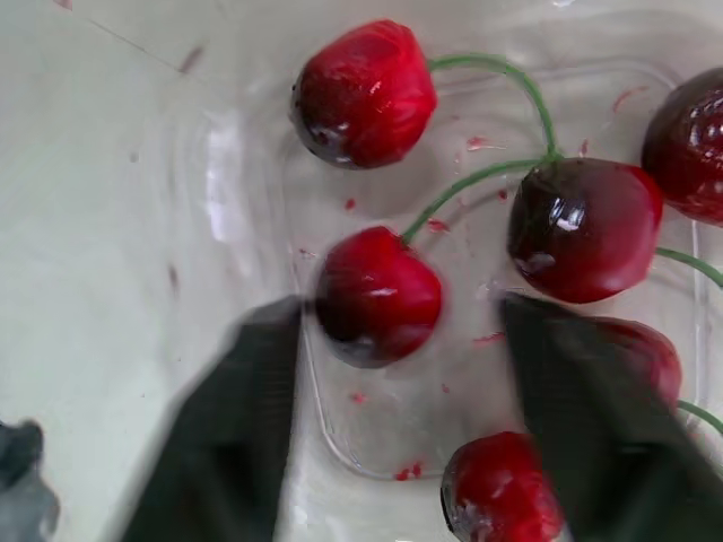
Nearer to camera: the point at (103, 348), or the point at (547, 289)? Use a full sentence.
Weighing the point at (103, 348) against the point at (547, 289) for camera distance, the nearer is the point at (547, 289).
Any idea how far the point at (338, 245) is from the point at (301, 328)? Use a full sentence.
The actual distance between the point at (338, 245) and the point at (301, 328) is close to 0.8 inches.
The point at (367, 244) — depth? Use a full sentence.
The range from the camera to the point at (367, 244) is 4.0 inches.
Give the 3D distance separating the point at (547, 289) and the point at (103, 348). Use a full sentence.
As the crow flies, the point at (547, 289) to the point at (103, 348) is 4.7 inches.
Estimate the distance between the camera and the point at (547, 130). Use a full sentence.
The estimated depth of the point at (547, 130) from the camera is 4.1 inches.
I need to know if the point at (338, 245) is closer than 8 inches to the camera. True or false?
True
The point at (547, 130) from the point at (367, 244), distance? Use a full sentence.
The distance from the point at (547, 130) to the point at (367, 244) is 2.0 inches.
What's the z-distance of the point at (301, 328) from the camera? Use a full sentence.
The picture puts the point at (301, 328) at a depth of 4.1 inches.
